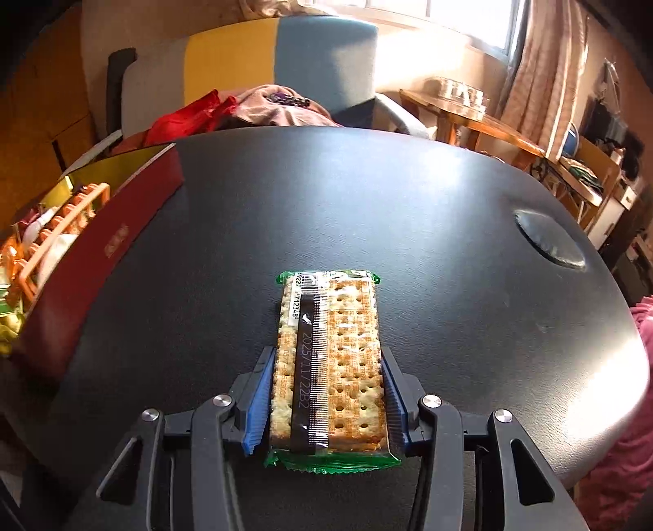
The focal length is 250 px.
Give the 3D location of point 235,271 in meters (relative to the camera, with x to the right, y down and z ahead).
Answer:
(-0.065, -0.011, 0.174)

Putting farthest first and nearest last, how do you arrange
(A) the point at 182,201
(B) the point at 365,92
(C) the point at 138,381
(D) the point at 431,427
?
(B) the point at 365,92 → (A) the point at 182,201 → (C) the point at 138,381 → (D) the point at 431,427

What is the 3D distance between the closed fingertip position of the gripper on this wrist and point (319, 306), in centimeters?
2.8

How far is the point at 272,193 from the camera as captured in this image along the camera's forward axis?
0.788 ft

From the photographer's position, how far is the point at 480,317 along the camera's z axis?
0.519 feet

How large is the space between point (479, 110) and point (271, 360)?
1.452m

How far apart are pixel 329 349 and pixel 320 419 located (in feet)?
0.103

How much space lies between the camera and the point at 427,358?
13.9 cm

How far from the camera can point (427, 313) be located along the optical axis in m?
0.160

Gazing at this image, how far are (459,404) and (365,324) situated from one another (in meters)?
0.078

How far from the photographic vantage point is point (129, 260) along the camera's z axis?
0.573 feet

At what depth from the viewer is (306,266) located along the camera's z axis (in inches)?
7.05

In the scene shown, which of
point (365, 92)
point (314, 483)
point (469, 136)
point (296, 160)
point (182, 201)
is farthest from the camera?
point (469, 136)

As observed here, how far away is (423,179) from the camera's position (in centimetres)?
28.4

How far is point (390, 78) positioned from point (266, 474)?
139.7cm

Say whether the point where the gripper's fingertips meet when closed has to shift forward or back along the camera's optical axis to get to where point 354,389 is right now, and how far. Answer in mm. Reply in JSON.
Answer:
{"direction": "back", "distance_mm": 33}

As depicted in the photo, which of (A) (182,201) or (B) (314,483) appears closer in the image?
(B) (314,483)

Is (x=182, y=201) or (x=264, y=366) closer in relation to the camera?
(x=264, y=366)

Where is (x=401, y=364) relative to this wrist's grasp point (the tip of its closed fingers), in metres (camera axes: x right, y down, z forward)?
(0.043, 0.009, 0.007)

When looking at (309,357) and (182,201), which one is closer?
(309,357)

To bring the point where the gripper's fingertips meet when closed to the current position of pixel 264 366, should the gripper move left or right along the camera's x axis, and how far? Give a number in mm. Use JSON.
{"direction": "left", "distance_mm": 27}

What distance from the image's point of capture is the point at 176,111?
0.630 metres

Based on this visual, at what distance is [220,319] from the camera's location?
149 mm

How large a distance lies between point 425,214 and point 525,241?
0.144m

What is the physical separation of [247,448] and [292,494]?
0.186 feet

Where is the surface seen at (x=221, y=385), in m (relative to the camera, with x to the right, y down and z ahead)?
(-0.058, 0.055, 0.123)

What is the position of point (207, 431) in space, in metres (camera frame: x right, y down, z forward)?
(-0.036, 0.044, 0.061)
